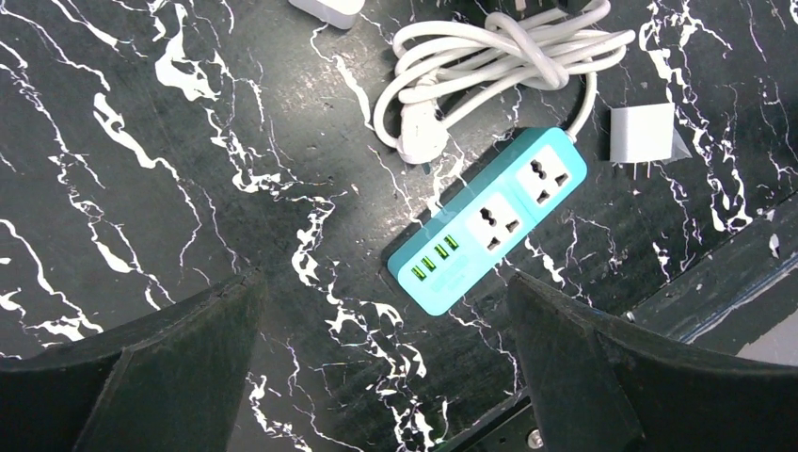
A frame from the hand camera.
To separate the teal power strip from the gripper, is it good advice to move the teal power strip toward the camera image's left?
no

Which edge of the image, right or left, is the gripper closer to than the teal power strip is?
left

